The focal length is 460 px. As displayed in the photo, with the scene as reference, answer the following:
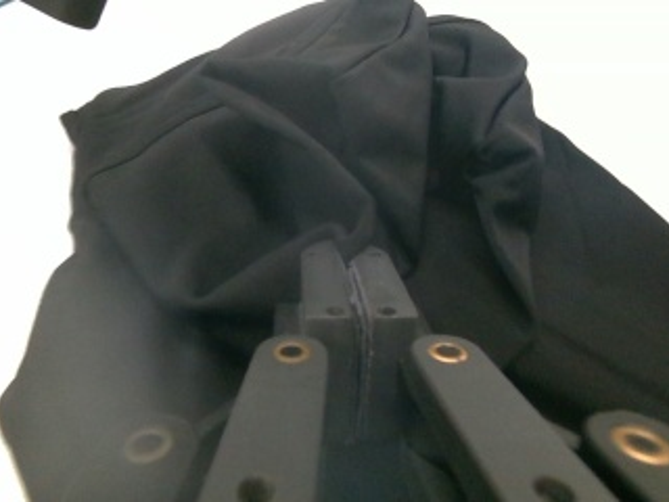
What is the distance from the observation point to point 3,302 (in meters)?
0.157

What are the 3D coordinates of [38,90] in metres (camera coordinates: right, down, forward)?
(-0.158, -0.085, 0.229)

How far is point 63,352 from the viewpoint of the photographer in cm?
13.4

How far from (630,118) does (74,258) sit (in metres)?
0.224

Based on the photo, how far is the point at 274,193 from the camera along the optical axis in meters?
0.159

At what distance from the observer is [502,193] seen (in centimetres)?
15.5

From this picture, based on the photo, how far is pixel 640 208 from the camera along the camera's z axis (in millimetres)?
154

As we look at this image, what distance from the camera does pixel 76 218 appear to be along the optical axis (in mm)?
171

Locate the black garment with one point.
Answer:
[277,134]

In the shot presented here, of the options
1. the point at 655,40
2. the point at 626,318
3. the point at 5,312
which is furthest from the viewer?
the point at 655,40

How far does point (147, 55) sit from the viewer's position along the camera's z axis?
24.2cm

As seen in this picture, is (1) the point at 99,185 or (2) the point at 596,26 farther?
(2) the point at 596,26

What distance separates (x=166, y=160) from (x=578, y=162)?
15.5 centimetres

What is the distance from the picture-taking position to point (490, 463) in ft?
0.175

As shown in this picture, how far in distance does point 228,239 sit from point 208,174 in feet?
0.088

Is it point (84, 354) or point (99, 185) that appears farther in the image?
point (99, 185)

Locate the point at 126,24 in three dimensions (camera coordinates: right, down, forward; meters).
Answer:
(-0.125, -0.137, 0.263)

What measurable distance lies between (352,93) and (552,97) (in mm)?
98
